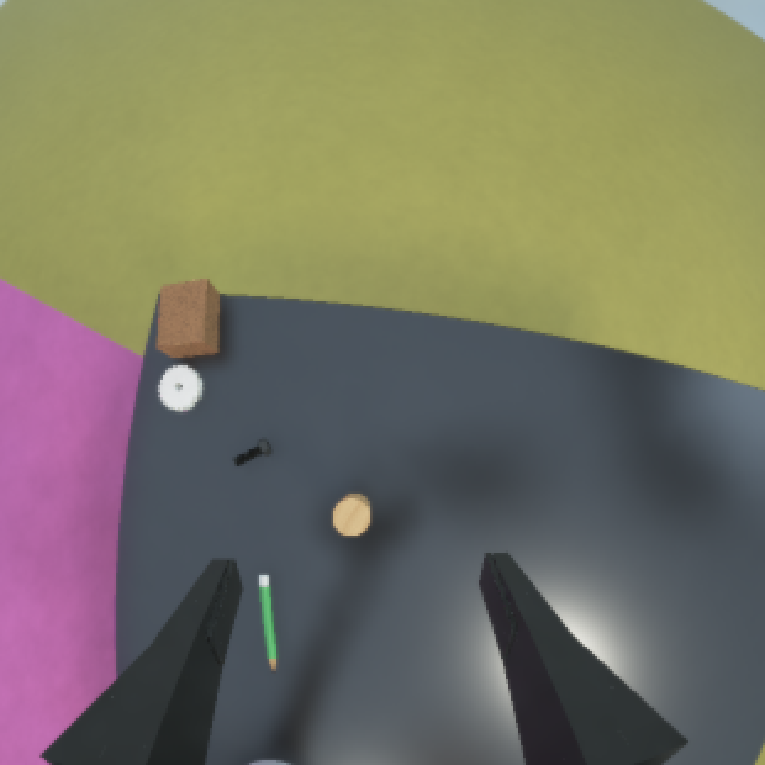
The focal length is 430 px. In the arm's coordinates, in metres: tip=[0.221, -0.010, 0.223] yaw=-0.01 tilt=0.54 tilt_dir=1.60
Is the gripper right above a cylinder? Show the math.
Cylinder: at (351, 514)
Going straight down, the gripper lands at: (364, 524)
Offset right in the picture ≈ -0.009 m
Offset up in the picture ≈ 0.007 m
Picture right, in the arm's axes = (cos(yaw), sin(yaw)) = (cos(-0.01), sin(-0.01)) = (1.000, -0.010)
Picture up, in the arm's axes = (-sin(yaw), cos(yaw)) = (0.010, 1.000)
Move = offset right × picture right + offset up × picture up = -0.009 × (1.000, -0.010) + 0.007 × (0.010, 1.000) = (-0.009, 0.007) m
New position = tip + move = (0.221, -0.010) + (-0.009, 0.007) = (0.212, -0.003) m
Distance to move = √((-0.009)² + 0.007²) = 0.011 m
Lined up (within 0.02 m)? 0.011 < 0.02, so yes
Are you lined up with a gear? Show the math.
Gear: at (173, 388)
Going straight down, the gripper lands at: (364, 524)
Offset right in the picture ≈ -0.192 m
Offset up in the picture ≈ 0.125 m
Picture right, in the arm's axes = (cos(yaw), sin(yaw)) = (cos(-0.01), sin(-0.01)) = (1.000, -0.010)
Picture up, in the arm's axes = (-sin(yaw), cos(yaw)) = (0.010, 1.000)
Move = offset right × picture right + offset up × picture up = -0.192 × (1.000, -0.010) + 0.125 × (0.010, 1.000) = (-0.191, 0.127) m
New position = tip + move = (0.221, -0.010) + (-0.191, 0.127) = (0.030, 0.117) m
Distance to move = √((-0.191)² + 0.127²) = 0.229 m
Lined up (within 0.02 m)? 0.229 ≥ 0.02, so no
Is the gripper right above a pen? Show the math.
Pen: at (267, 620)
Going straight down, the gripper lands at: (364, 524)
Offset right in the picture ≈ -0.097 m
Offset up in the picture ≈ -0.108 m
Picture right, in the arm's axes = (cos(yaw), sin(yaw)) = (cos(-0.01), sin(-0.01)) = (1.000, -0.010)
Picture up, in the arm's axes = (-sin(yaw), cos(yaw)) = (0.010, 1.000)
Move = offset right × picture right + offset up × picture up = -0.097 × (1.000, -0.010) + (-0.108) × (0.010, 1.000) = (-0.098, -0.107) m
New position = tip + move = (0.221, -0.010) + (-0.098, -0.107) = (0.123, -0.117) m
Distance to move = √((-0.098)² + (-0.107)²) = 0.145 m
Lined up (within 0.02 m)? 0.145 ≥ 0.02, so no
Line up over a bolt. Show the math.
Bolt: at (252, 452)
Going straight down, the gripper lands at: (364, 524)
Offset right in the picture ≈ -0.106 m
Offset up in the picture ≈ 0.059 m
Picture right, in the arm's axes = (cos(yaw), sin(yaw)) = (cos(-0.01), sin(-0.01)) = (1.000, -0.010)
Picture up, in the arm's axes = (-sin(yaw), cos(yaw)) = (0.010, 1.000)
Move = offset right × picture right + offset up × picture up = -0.106 × (1.000, -0.010) + 0.059 × (0.010, 1.000) = (-0.105, 0.060) m
New position = tip + move = (0.221, -0.010) + (-0.105, 0.060) = (0.116, 0.050) m
Distance to move = √((-0.105)² + 0.060²) = 0.121 m
Lined up before the move (within 0.02 m)? 0.121 ≥ 0.02, so no
